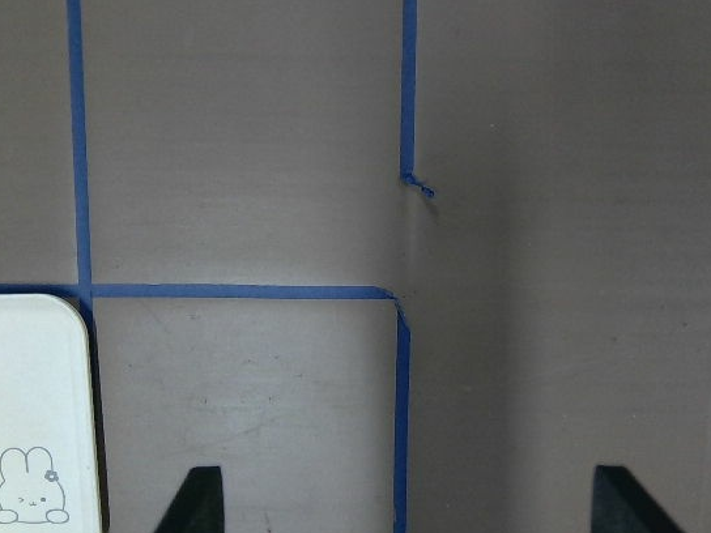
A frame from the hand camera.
How far is it from the spot at pixel [532, 254] over to the spot at pixel [276, 422]? Measure in centimeters. Round it. Format: JSON
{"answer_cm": 23}
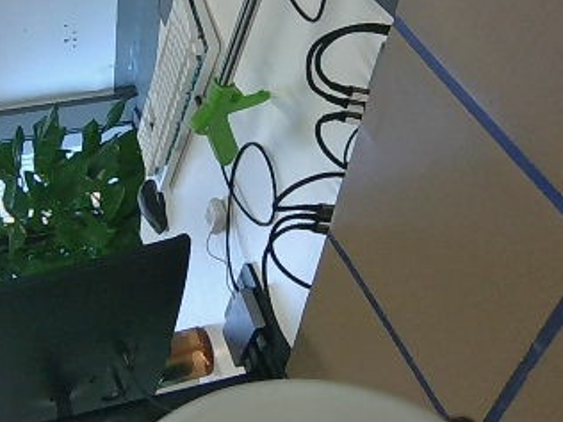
How far is it from the spot at pixel [554, 367] over to the spot at pixel [211, 127]? Measure in centimeters. Round it. Format: JSON
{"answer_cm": 55}
